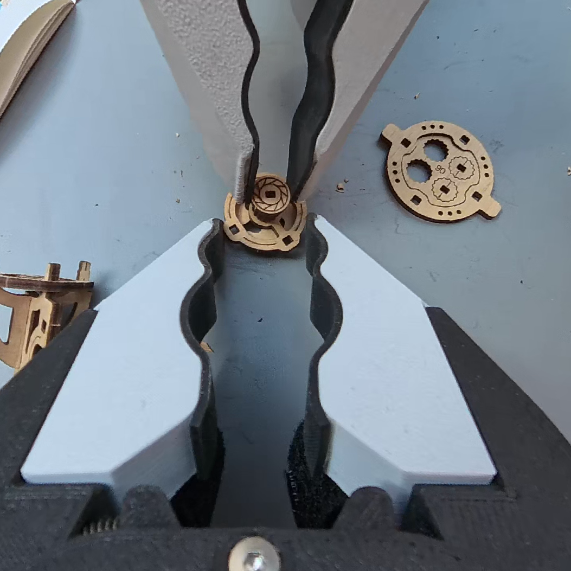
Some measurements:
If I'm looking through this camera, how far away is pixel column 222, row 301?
Looks like 149 mm.
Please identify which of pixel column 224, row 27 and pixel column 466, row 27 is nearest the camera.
Should be pixel column 224, row 27.
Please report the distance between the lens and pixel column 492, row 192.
Roughly 170 mm.
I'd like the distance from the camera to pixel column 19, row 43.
152 mm from the camera.
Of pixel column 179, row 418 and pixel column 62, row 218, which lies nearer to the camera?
Pixel column 179, row 418 is closest.
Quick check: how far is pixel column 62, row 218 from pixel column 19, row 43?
About 68 mm apart.
